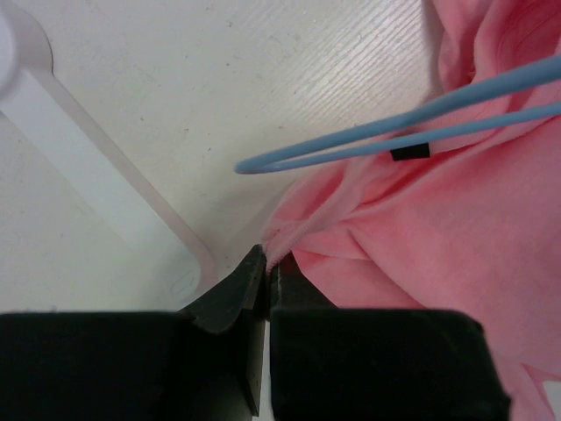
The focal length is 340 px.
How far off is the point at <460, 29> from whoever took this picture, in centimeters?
17.6 cm
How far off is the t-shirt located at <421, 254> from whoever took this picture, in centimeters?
17.0 cm
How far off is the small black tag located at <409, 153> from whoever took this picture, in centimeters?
17.0 cm
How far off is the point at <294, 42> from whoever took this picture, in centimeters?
19.1 cm
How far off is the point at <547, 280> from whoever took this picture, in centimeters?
16.0 cm
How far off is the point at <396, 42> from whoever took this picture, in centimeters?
18.8 cm
